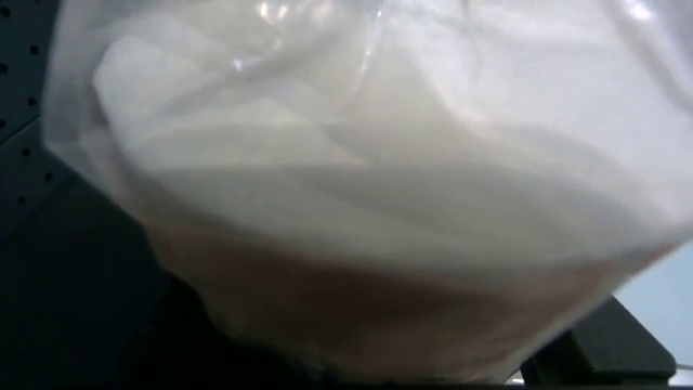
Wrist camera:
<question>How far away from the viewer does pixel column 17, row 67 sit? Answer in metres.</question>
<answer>0.237 metres</answer>
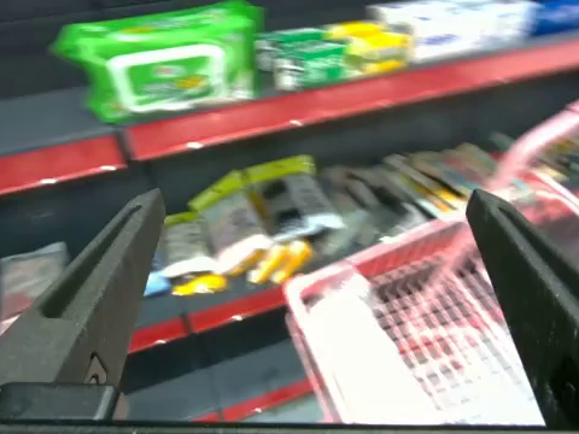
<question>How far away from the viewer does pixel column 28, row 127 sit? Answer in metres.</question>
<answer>0.457 metres</answer>
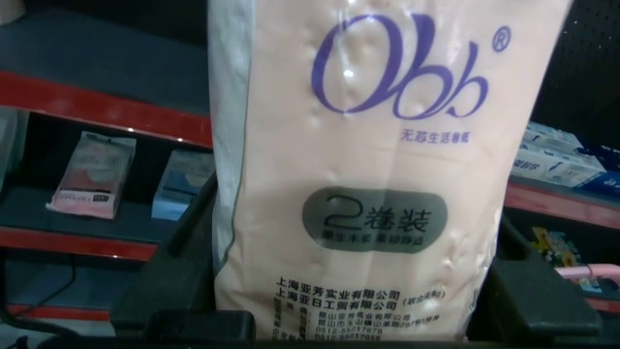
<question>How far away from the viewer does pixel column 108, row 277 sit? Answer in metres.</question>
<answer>0.905 metres</answer>
